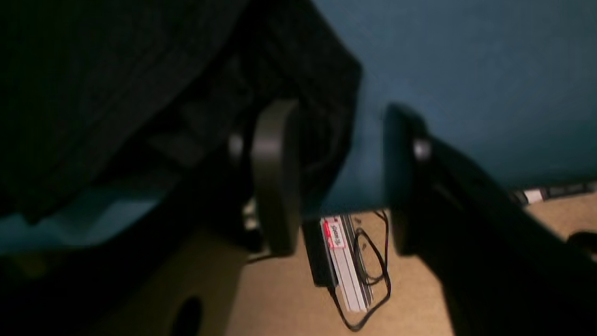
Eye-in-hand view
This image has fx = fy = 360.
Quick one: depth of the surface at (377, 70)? 0.116 m
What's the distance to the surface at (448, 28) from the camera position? 0.104 m
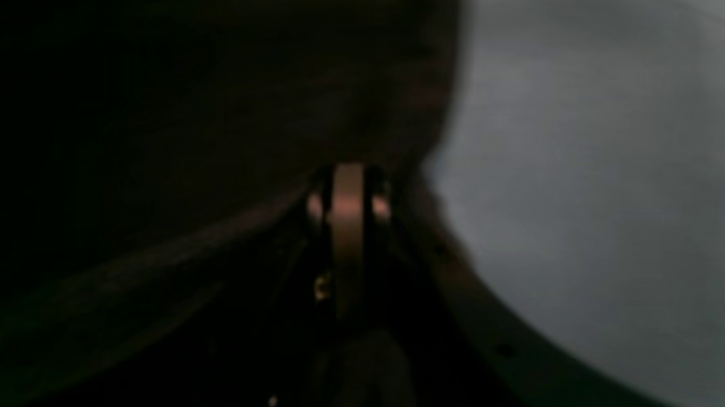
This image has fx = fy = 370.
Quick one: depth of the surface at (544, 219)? 0.171 m
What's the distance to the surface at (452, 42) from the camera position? 0.187 m
